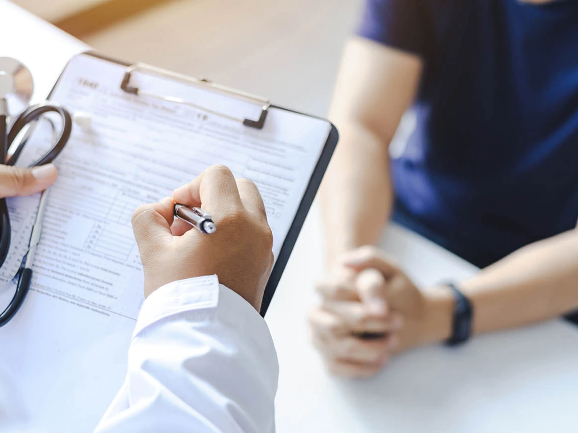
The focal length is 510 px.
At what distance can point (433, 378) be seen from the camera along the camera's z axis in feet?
1.83

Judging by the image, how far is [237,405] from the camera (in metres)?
0.38

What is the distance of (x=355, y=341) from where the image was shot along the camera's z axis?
2.02 ft

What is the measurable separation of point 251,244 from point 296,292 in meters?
0.21

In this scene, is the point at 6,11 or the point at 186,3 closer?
the point at 6,11

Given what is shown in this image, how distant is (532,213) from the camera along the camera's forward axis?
2.66 ft

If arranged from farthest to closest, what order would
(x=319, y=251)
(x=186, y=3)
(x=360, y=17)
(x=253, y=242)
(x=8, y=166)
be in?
(x=186, y=3), (x=360, y=17), (x=319, y=251), (x=8, y=166), (x=253, y=242)

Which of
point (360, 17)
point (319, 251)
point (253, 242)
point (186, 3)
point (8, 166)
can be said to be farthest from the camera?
point (186, 3)

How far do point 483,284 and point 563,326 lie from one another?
108 mm

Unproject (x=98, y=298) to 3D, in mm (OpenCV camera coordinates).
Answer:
(-175, 75, 467)

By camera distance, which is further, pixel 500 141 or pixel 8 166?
pixel 500 141

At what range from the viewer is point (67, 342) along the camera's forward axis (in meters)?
0.45

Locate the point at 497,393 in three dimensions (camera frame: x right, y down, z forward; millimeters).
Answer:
(221, 187, 546)

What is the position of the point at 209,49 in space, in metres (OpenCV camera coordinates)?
(-0.26, -0.55, 1.67)

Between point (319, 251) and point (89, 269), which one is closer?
point (89, 269)

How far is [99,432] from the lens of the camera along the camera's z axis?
1.20 ft

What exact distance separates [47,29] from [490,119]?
647 millimetres

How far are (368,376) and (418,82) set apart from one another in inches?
18.6

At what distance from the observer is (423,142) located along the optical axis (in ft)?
2.80

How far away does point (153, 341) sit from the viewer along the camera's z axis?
386mm

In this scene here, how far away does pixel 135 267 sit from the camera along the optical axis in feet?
1.56

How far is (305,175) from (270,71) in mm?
1222

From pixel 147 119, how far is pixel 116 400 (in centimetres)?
29
